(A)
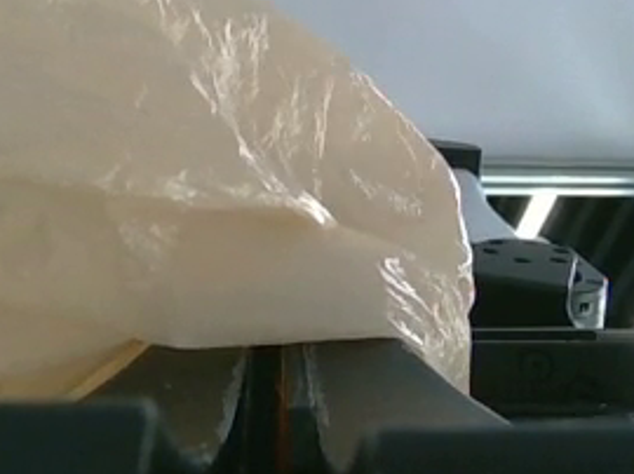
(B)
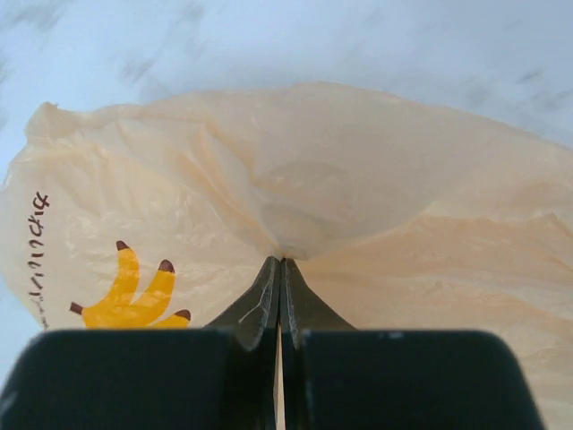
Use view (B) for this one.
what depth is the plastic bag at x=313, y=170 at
Roughly 19.9 cm from the viewpoint.
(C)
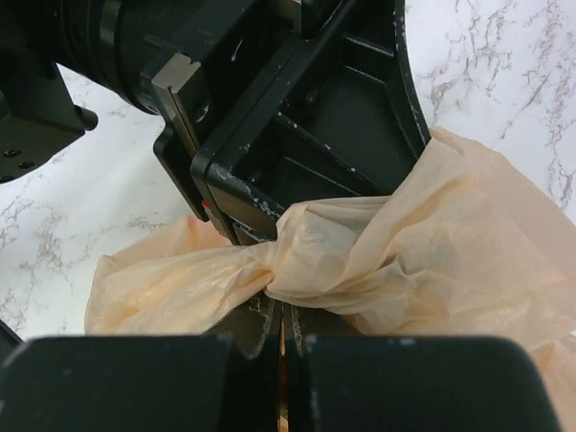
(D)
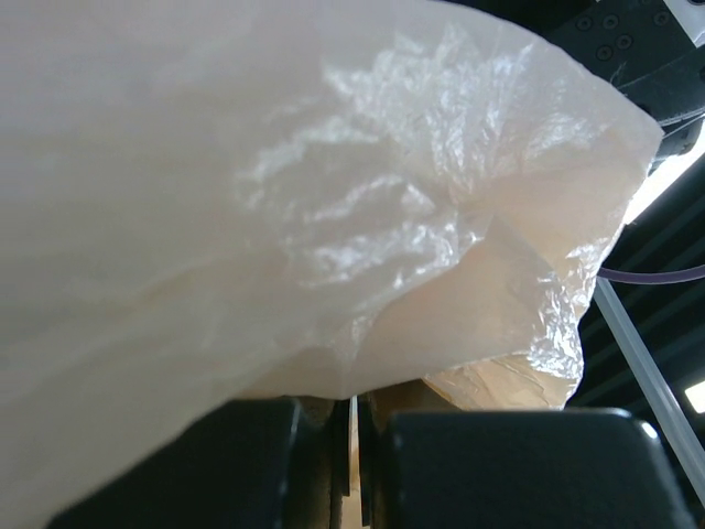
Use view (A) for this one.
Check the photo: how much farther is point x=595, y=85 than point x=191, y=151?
Looks like 87.0 cm.
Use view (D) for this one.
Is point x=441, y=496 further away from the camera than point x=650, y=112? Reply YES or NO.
NO
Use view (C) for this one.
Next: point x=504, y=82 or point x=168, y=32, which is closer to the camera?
Pretty sure it's point x=168, y=32.
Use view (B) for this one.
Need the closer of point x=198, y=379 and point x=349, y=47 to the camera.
Should be point x=198, y=379.
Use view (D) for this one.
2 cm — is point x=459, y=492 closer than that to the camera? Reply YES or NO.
NO
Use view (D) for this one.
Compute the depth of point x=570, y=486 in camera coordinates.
Roughly 3.3 cm.
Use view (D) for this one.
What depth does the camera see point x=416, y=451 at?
About 3.6 cm.
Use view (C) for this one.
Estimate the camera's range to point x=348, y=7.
10.9 cm or so.
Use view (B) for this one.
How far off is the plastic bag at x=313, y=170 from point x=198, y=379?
About 17.4 cm, straight-line.
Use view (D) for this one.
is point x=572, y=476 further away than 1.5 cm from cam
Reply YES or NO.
YES
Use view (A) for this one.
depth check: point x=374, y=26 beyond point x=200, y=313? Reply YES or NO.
YES
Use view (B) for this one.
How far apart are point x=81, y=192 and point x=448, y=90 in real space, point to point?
20.8 cm
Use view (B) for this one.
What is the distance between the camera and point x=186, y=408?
Its depth is about 2.9 cm.
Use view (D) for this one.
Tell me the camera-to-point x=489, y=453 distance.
It's roughly 3.5 cm from the lens.
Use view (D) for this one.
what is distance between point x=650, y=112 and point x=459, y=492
Approximately 18.2 cm.
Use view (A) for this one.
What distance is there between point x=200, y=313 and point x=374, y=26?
Around 79.8 cm, point to point.
